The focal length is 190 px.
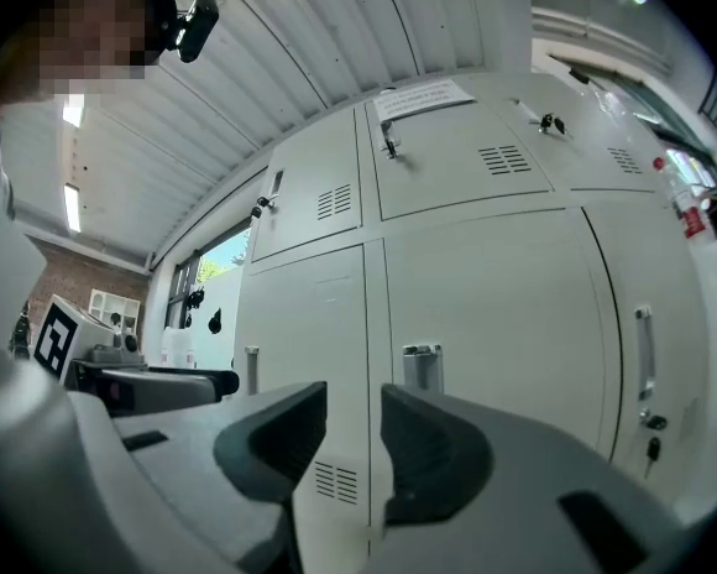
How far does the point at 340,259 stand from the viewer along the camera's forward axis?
279 mm

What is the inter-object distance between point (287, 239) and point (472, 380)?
367 millimetres

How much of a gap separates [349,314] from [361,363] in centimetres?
6.5

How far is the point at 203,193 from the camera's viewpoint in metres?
1.696

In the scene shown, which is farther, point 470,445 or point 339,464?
point 339,464

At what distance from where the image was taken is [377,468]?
174mm

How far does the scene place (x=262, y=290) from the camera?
1.098 feet

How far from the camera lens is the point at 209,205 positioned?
1.684 m

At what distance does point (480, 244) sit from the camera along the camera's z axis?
0.204 m

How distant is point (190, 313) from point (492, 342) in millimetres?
2991

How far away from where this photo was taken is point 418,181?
263 mm

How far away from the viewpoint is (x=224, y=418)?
46 mm

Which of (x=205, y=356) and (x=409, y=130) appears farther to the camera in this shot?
(x=205, y=356)

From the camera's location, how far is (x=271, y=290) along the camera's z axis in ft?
1.063

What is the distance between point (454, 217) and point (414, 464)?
0.258m

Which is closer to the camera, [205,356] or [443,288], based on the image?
[443,288]

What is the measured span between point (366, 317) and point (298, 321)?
11.2 cm

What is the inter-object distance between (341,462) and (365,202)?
0.386 metres

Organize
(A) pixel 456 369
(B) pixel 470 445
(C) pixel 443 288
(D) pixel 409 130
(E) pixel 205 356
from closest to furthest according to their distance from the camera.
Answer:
(B) pixel 470 445, (A) pixel 456 369, (C) pixel 443 288, (D) pixel 409 130, (E) pixel 205 356

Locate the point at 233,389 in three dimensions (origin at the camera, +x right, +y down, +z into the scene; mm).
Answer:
(-134, 108, 162)

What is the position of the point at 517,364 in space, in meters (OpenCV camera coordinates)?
(0.168, 0.080, 0.154)

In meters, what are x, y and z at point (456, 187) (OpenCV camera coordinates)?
(0.141, -0.144, 0.235)

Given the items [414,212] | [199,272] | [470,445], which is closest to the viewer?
[470,445]
